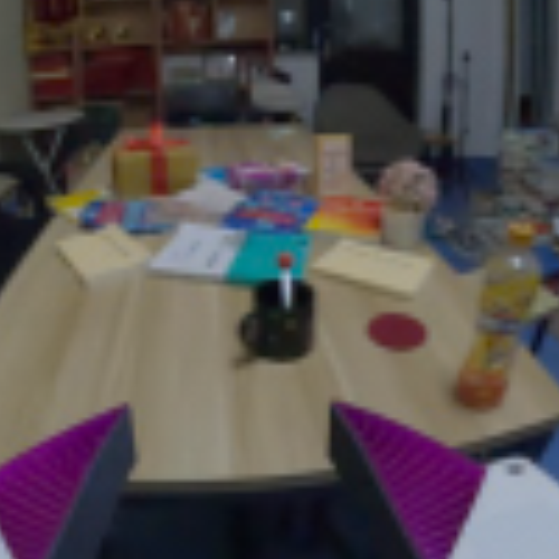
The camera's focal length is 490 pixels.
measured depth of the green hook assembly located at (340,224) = Green hook assembly not found.
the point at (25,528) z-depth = 0.09 metres.
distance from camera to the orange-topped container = 0.48 metres.
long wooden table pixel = (170,371)
